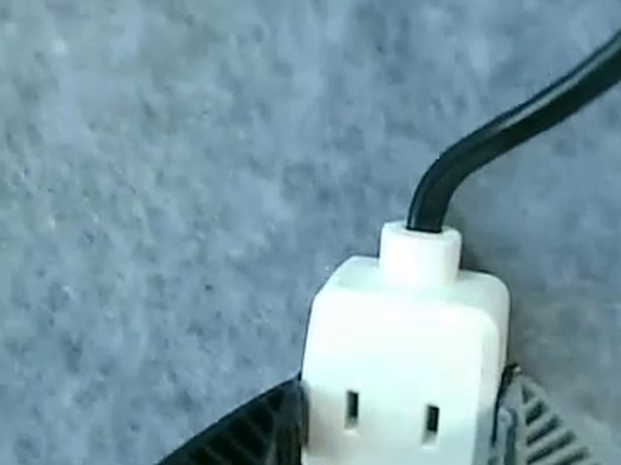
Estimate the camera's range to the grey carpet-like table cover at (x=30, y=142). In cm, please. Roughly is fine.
14

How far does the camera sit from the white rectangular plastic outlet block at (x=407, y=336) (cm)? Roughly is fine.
12

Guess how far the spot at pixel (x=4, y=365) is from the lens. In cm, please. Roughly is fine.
16

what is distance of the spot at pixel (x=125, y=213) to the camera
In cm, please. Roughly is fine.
14

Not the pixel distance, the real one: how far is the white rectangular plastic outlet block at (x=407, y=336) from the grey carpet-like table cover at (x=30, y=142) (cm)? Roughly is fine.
8

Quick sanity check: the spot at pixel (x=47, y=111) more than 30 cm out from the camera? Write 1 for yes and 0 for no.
0

